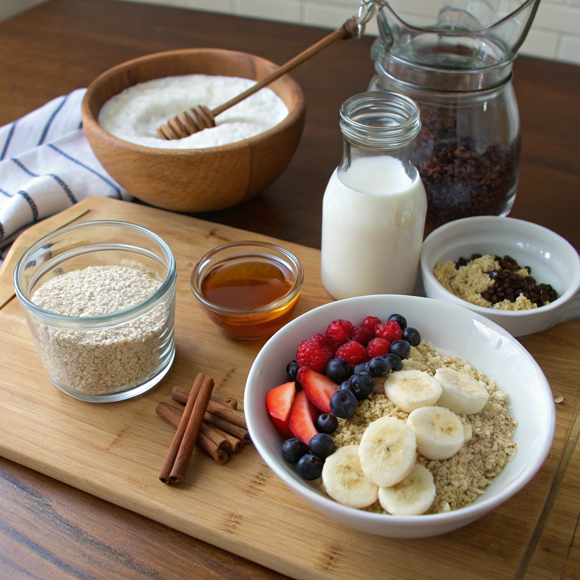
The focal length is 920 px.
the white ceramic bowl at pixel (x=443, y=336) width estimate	18 cm
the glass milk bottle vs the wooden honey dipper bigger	the wooden honey dipper
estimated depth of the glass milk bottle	57 cm
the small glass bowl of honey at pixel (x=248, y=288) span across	7 cm
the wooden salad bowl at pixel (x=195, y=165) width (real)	16 cm
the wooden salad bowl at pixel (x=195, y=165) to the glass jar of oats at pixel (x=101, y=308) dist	14 cm
